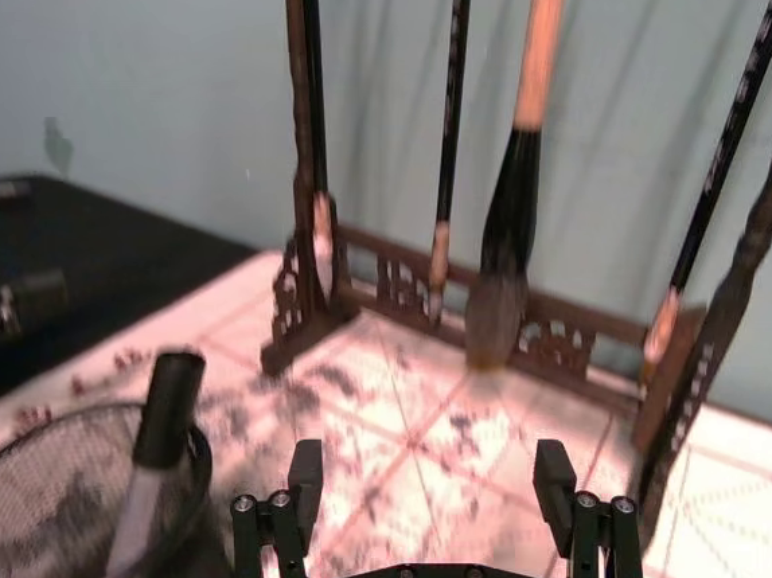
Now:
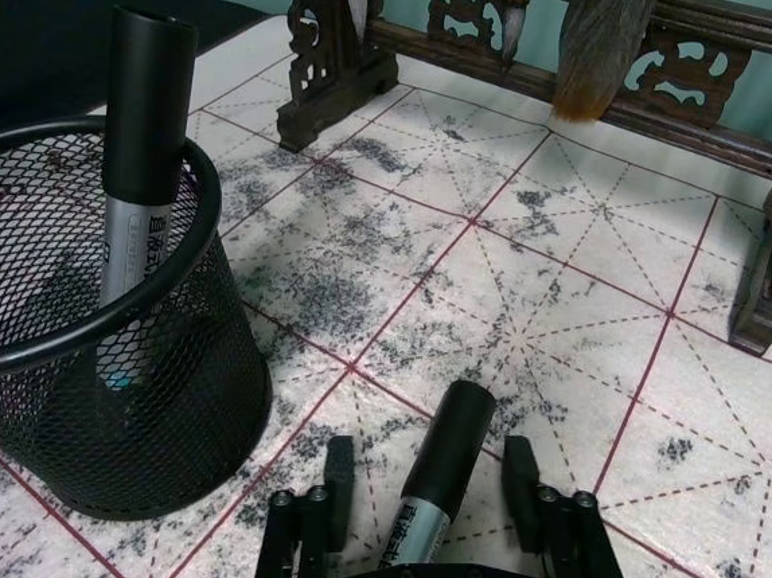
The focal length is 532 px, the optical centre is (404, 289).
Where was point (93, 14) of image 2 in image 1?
[119, 251]
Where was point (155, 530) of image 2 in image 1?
out of view
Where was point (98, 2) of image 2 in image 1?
[125, 240]
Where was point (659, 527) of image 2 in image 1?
out of view
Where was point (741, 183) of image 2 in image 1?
hidden
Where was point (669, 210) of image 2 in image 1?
[571, 432]
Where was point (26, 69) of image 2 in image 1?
[59, 300]
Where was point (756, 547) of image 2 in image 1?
out of view
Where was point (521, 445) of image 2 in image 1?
out of view
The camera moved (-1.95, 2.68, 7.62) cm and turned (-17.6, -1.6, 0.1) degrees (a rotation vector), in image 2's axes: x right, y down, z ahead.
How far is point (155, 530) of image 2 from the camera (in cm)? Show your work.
Same point in image 1: out of view, so can't triangulate
Estimated depth: about 17.0 cm
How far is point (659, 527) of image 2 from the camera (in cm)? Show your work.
Same point in image 1: out of view, so can't triangulate
Estimated depth: about 17.2 cm
